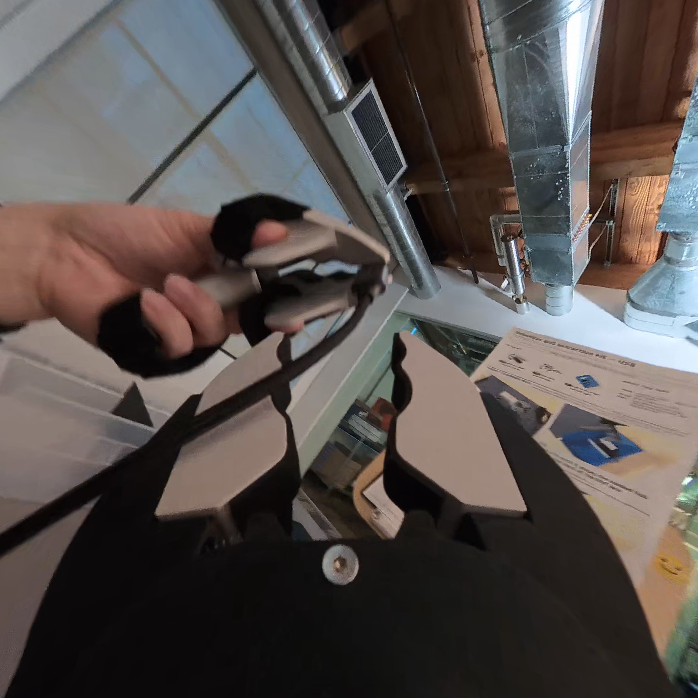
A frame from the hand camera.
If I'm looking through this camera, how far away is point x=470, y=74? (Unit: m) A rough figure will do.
2.27

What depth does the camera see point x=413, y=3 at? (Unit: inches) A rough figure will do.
73

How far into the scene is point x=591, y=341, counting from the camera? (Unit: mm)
2563

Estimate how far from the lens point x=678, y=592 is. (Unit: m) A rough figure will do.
0.30

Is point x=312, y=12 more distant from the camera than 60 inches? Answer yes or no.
Yes.

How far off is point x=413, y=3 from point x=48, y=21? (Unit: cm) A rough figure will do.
210

